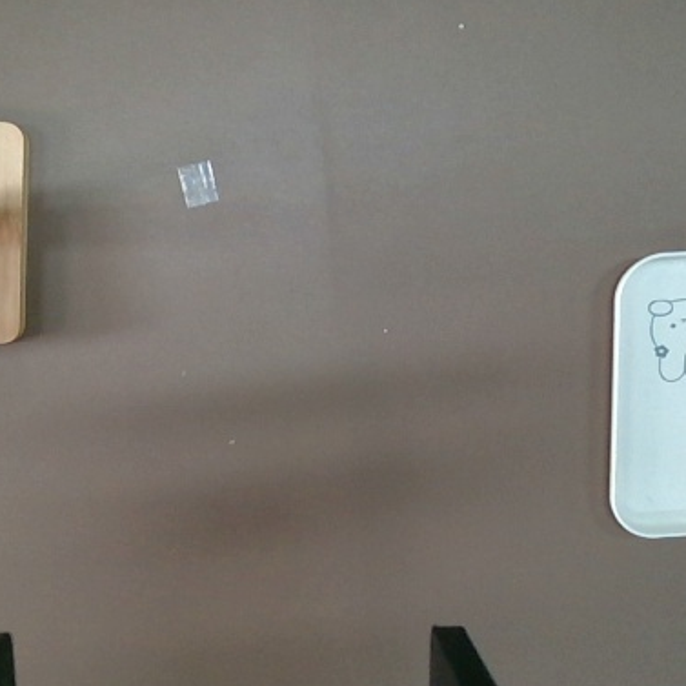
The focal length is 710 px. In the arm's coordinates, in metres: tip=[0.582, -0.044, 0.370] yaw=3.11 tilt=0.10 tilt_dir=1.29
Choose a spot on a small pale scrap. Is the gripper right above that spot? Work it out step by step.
Small pale scrap: at (199, 184)
Going straight down, the gripper lands at: (270, 367)
Offset right in the picture: about -0.049 m
Offset up in the picture: about 0.136 m
Picture right, in the arm's axes = (cos(yaw), sin(yaw)) = (cos(3.11), sin(3.11)) = (-1.000, 0.032)
Picture up, in the arm's axes = (-sin(yaw), cos(yaw)) = (-0.032, -1.000)
Move = offset right * picture right + offset up * picture up = -0.049 * (-1.000, 0.032) + 0.136 * (-0.032, -1.000) = (0.045, -0.138) m
Target = tip + move = (0.582, -0.044) + (0.045, -0.138) = (0.627, -0.182) m
Length of the move = sqrt(0.045^2 + (-0.138)^2) = 0.145 m
Lined up (within 0.02 m)? 0.145 >= 0.02, so no
